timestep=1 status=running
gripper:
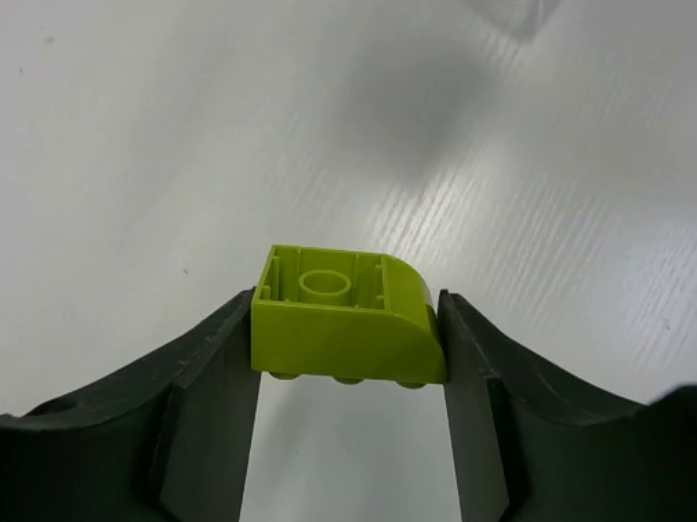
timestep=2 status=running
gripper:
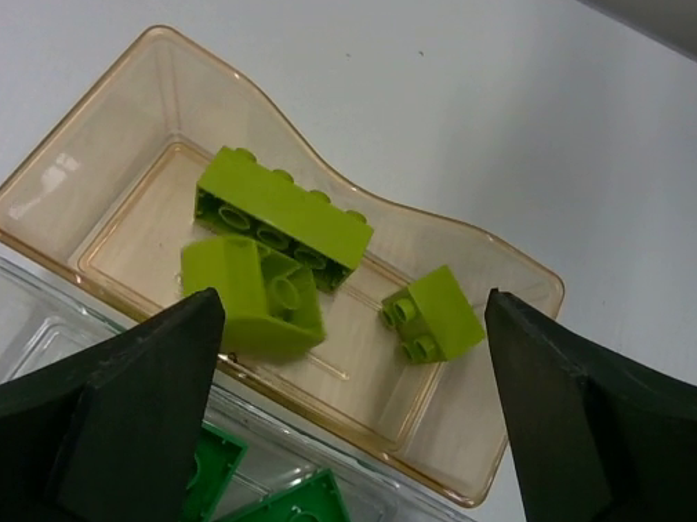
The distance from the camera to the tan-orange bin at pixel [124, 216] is 8 in.
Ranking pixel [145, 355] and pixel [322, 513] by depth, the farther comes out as pixel [322, 513].
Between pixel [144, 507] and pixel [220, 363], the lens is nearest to pixel [144, 507].
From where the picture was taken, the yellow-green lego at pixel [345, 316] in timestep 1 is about 5 in away.
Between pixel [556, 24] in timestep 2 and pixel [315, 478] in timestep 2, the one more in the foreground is pixel [315, 478] in timestep 2.
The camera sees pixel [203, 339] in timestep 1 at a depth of 4 in.
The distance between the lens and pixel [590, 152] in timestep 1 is 11 in.
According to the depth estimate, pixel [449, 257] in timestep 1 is 11 in from the camera.
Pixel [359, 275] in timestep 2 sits 9 in from the camera.
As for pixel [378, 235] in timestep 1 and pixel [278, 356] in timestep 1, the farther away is pixel [378, 235] in timestep 1.
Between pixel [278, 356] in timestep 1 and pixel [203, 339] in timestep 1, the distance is 1 in.
